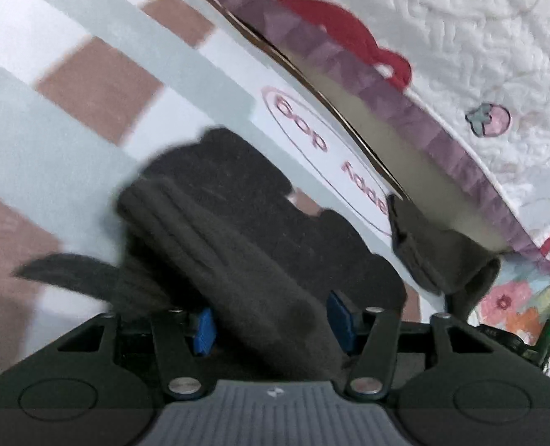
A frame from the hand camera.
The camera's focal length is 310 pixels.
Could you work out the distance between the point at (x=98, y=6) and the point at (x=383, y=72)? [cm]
31.1 cm.
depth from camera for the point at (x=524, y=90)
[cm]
29.6 cm.
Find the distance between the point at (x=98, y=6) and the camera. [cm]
16.5 cm.
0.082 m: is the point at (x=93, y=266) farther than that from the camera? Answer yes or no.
Yes.
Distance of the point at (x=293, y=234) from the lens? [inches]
9.3 in.
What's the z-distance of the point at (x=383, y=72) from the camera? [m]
0.331 m.
